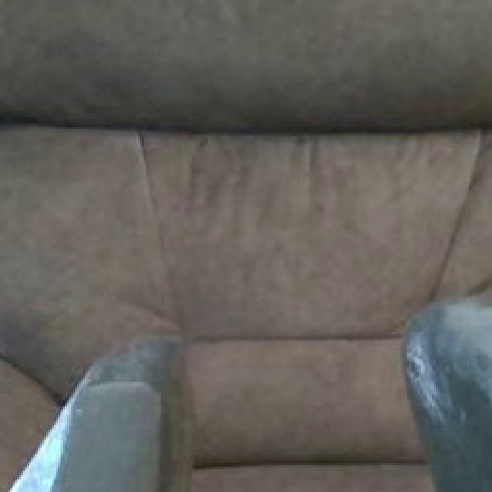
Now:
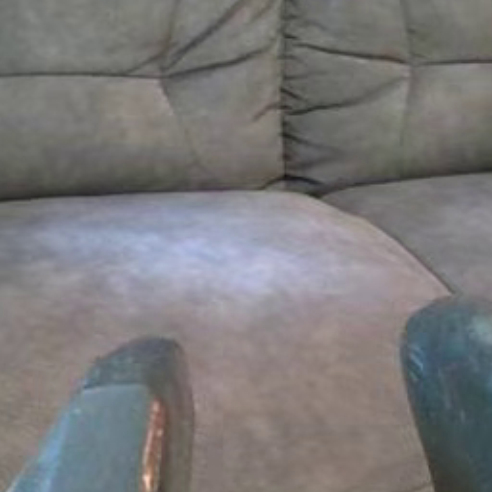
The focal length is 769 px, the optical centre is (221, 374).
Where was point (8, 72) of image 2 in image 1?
[255, 336]
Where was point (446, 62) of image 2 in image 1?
out of view
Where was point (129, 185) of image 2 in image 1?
[372, 457]
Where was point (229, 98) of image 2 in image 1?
out of view
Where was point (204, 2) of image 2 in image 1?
[480, 255]
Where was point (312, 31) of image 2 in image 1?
out of view
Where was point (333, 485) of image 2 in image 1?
out of view
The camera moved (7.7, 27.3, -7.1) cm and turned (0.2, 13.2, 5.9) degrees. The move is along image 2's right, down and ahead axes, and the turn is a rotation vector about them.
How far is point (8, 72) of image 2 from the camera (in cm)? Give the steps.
Same point in image 1: (255, 336)
Lens distortion: small
With the camera's turn undone = (255, 336) rotated by (-0.2, -13.2, -5.9) degrees = (72, 344)
Parallax in y = 344 - 72 = 272 px
Pixels from centre = 344 - 374 = -30 px
Depth = (focal length * move down - pixels from centre * move ahead) / parallax = (769 * 27.3 - (-30) * (-7.1)) / 272 = (20993.7 - 213) / 272 = 20780.7 / 272 = 76.4 cm
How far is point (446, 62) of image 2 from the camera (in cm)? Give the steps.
Same point in image 1: out of view, so can't triangulate
Depth by eye: about 87.9 cm
